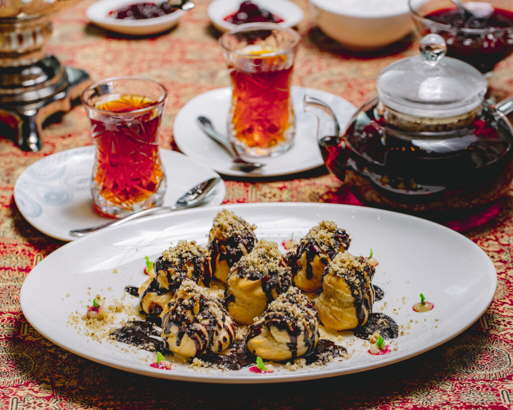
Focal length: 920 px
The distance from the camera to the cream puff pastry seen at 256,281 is 55.4cm.
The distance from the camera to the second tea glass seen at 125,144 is 65.4cm.
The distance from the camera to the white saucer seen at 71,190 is 69.3cm.
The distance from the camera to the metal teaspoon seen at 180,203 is 67.1cm.
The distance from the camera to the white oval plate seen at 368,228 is 62.2cm.
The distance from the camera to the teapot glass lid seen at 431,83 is 63.0cm.
